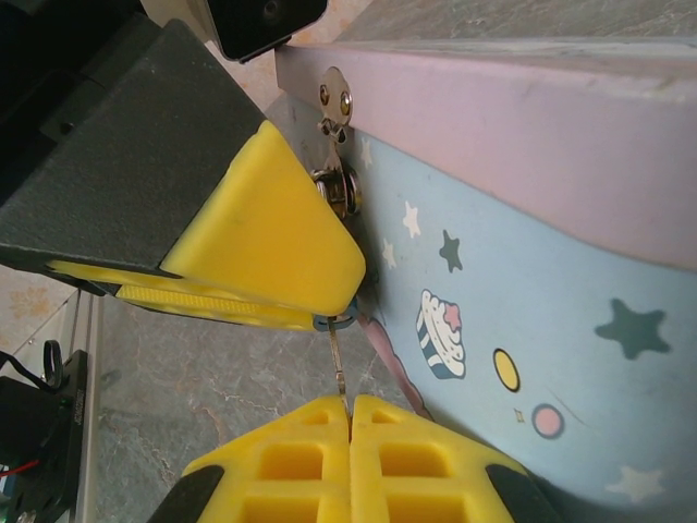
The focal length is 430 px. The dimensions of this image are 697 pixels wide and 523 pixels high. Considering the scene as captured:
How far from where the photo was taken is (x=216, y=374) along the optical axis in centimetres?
29.8

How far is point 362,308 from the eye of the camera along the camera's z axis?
0.115 meters

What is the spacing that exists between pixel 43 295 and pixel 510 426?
0.739 meters

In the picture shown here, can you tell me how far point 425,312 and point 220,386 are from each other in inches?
9.52

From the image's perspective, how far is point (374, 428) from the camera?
75 mm

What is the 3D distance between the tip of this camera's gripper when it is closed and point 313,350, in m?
0.163

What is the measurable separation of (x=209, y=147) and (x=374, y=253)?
0.043m

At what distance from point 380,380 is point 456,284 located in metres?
0.153

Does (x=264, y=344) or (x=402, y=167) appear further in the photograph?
(x=264, y=344)

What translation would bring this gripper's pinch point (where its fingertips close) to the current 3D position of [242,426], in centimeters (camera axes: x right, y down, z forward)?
(-6.6, 6.5, 15.8)

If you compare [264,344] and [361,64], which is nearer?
[361,64]

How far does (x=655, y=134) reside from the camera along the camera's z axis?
36 millimetres

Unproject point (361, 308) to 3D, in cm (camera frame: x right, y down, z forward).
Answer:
(0.2, 1.4, 11.6)

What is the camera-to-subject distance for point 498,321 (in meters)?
0.061

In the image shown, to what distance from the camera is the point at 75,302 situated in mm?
609

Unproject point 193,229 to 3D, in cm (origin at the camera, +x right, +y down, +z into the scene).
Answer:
(-2.8, -0.5, 7.5)

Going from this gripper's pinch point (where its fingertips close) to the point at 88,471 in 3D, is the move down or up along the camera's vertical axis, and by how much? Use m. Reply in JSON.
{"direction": "down", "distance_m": 0.128}

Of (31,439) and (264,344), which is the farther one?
(31,439)

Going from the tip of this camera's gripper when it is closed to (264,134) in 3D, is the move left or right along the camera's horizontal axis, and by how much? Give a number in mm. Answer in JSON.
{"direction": "left", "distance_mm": 17}

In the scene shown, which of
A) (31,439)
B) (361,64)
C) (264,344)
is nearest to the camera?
(361,64)

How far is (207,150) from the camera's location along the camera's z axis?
79mm

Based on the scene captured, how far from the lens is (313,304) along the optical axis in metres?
0.090

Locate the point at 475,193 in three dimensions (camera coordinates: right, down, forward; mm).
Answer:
(17, -9, 60)

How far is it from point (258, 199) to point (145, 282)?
0.033 meters

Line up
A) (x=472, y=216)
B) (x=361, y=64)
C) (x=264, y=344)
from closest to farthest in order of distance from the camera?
(x=472, y=216) < (x=361, y=64) < (x=264, y=344)

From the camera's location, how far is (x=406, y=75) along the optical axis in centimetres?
6.8

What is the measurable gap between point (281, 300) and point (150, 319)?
38.6 centimetres
